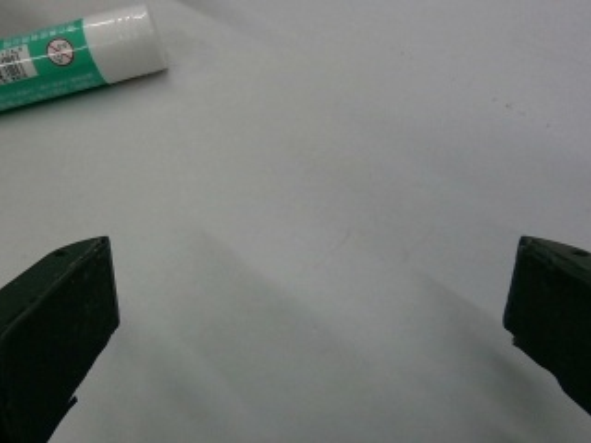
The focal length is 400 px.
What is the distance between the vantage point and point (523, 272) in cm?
8.2

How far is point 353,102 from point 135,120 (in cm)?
8.6

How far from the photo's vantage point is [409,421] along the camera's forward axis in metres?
0.10

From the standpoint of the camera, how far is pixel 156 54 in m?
0.16

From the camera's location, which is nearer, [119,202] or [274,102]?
[119,202]

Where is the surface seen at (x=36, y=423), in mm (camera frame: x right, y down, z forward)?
(-41, 32, 60)

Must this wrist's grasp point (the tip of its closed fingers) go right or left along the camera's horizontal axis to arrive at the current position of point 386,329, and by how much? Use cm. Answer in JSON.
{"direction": "right", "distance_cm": 2.3}

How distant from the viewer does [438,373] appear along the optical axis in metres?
0.11

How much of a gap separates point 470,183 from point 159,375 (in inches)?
4.44

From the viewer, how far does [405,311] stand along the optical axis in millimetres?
115

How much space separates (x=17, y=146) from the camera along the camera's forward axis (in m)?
0.15

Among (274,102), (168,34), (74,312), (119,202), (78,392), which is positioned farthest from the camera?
(168,34)

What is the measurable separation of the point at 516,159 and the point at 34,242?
0.542 feet

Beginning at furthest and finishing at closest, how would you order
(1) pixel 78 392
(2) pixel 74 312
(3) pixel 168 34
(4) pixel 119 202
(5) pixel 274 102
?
(3) pixel 168 34, (5) pixel 274 102, (4) pixel 119 202, (1) pixel 78 392, (2) pixel 74 312

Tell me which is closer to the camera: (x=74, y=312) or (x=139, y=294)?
(x=74, y=312)

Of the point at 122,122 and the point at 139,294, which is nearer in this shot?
the point at 139,294

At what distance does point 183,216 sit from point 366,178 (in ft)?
0.21

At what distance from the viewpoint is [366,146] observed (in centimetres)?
14.5

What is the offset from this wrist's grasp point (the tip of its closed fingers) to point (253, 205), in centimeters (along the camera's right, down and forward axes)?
(-1.6, -1.2, 2.1)

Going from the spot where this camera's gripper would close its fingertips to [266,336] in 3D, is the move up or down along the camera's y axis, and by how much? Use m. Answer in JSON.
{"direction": "down", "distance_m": 0.026}

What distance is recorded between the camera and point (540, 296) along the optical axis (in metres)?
0.08

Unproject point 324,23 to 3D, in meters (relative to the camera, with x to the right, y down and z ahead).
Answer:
(0.013, -0.090, 0.182)

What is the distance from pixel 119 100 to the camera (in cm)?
16.2

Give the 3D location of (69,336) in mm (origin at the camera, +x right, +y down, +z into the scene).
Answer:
(-40, 21, 69)

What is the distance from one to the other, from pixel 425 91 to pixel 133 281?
127 millimetres

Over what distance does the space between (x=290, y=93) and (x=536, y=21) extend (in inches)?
4.39

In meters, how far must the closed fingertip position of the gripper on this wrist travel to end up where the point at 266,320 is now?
0.02
